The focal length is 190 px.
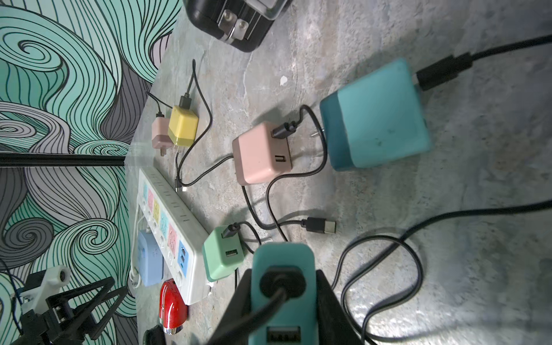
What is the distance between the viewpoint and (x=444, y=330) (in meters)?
0.095

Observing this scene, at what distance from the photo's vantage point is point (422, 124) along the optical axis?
0.262ft

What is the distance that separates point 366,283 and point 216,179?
19.3cm

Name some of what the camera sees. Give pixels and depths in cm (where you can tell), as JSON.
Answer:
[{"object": "teal charger", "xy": [282, 256]}, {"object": "green charger", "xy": [224, 254], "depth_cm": 19.0}, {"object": "pink charger", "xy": [261, 154], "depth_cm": 15.0}]

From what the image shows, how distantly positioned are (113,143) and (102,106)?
7.48 inches

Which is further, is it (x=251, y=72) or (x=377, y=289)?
(x=251, y=72)

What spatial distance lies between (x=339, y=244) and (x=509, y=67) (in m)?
0.115

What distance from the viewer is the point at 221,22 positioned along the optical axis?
15.0cm

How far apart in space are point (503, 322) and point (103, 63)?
26.13 inches

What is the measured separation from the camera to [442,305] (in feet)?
0.314

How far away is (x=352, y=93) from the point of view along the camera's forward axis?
3.81 inches

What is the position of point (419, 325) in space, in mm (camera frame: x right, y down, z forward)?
(73, 76, 102)

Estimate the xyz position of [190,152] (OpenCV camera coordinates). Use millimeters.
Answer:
(-139, -26, 299)

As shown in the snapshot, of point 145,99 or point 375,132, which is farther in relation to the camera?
point 145,99

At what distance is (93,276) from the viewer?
0.633m

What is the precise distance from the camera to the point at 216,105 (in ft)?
0.808

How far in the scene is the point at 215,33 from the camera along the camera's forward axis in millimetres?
157

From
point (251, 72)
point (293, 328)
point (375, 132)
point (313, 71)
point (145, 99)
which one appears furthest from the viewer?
point (145, 99)
